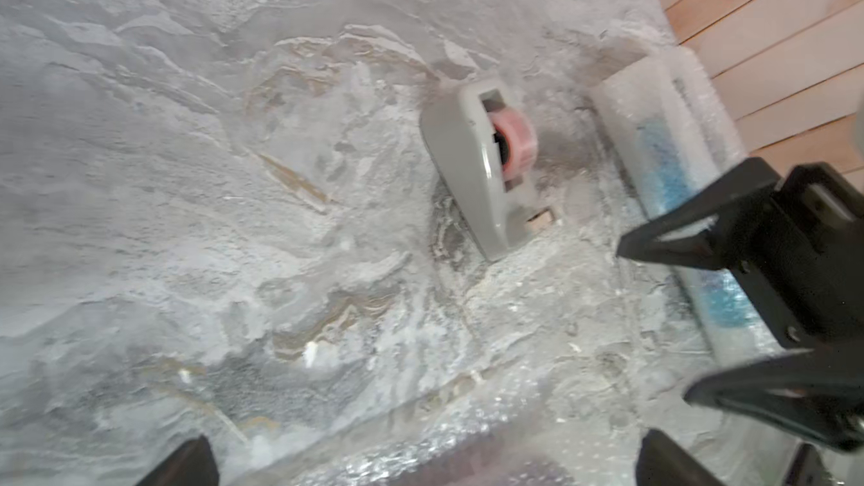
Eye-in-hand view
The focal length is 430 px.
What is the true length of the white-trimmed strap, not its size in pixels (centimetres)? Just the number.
not in the image
